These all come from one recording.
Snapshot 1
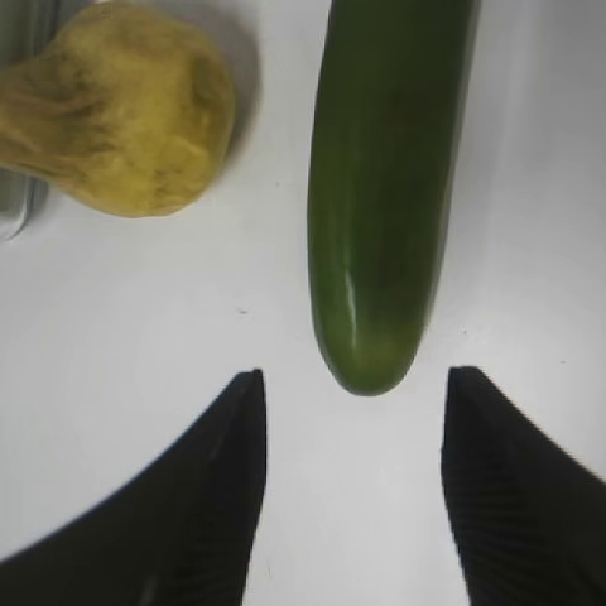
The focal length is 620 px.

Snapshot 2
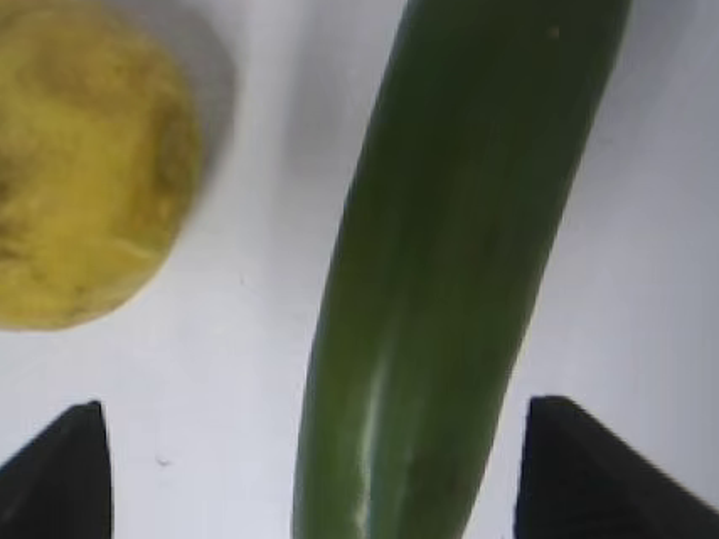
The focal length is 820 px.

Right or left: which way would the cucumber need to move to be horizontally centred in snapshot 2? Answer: left
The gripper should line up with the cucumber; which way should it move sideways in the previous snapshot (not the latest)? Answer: right
